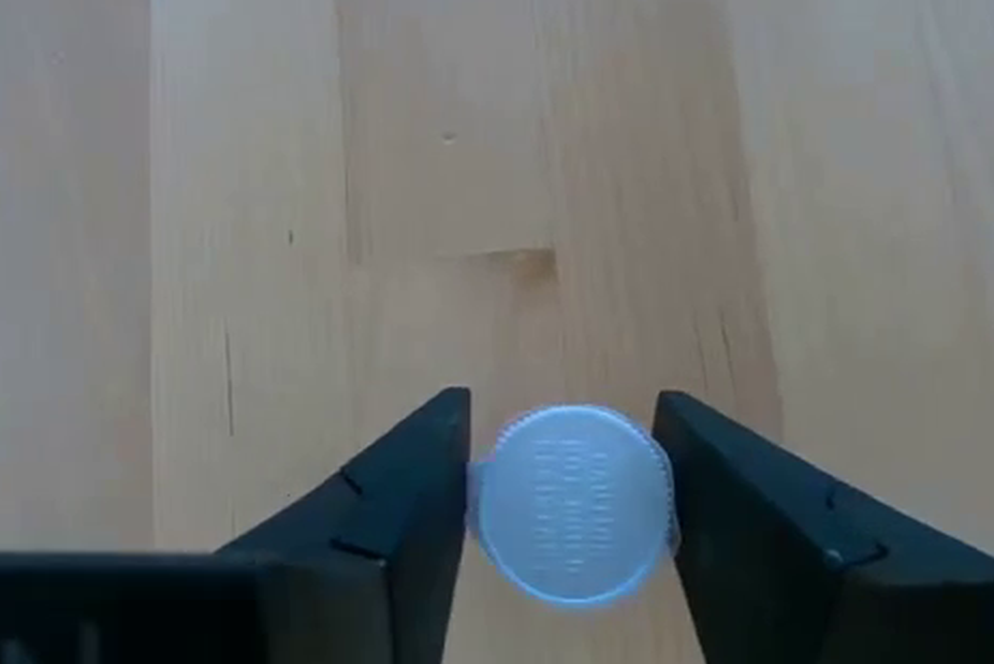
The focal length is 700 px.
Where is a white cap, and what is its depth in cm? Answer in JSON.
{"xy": [574, 473], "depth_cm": 9.2}
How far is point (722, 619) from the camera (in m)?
0.081
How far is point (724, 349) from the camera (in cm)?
15.9
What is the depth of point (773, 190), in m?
0.165
